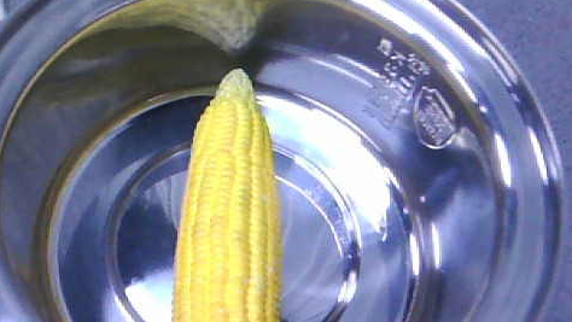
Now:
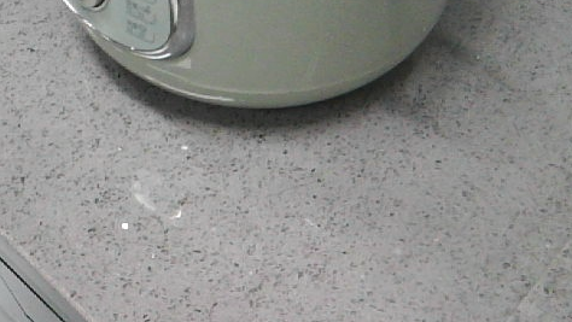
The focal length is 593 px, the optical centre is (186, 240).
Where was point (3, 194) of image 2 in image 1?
out of view
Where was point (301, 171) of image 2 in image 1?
out of view
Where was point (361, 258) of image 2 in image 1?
out of view
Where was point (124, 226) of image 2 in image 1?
out of view
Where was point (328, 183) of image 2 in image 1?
out of view
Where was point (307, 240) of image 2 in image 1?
out of view
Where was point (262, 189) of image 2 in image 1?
out of view
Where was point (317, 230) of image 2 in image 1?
out of view
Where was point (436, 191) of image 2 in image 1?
out of view
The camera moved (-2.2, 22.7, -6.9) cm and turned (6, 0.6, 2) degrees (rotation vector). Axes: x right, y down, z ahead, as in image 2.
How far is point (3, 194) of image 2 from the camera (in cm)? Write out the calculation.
Same point in image 1: out of view, so can't triangulate
Estimated depth: about 33.3 cm
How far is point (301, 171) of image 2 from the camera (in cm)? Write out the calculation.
Same point in image 1: out of view, so can't triangulate
Estimated depth: about 34.2 cm
